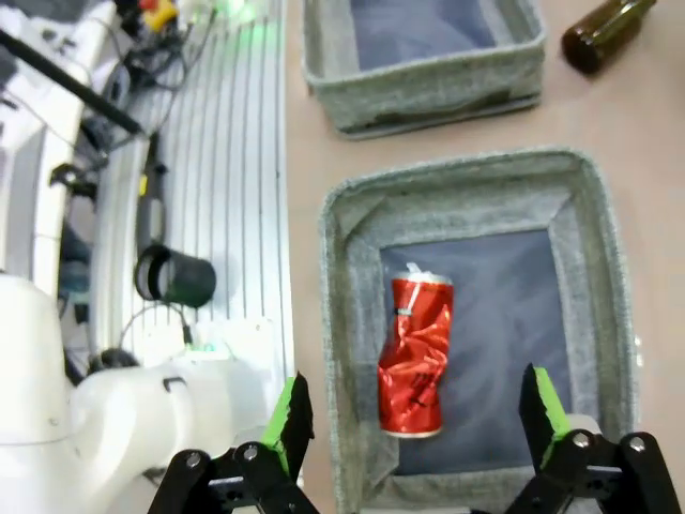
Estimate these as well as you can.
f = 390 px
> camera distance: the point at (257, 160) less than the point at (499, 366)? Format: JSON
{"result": false}
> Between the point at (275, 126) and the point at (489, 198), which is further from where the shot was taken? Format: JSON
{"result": "point at (275, 126)"}
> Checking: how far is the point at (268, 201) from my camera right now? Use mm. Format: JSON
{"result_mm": 558}
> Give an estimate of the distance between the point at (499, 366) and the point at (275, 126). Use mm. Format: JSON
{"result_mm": 473}
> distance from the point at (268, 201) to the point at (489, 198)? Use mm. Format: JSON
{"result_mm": 336}
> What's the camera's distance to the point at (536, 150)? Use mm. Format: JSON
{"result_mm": 248}
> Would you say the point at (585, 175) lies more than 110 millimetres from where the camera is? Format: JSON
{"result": true}
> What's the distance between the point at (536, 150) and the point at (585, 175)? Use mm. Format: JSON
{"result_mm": 47}
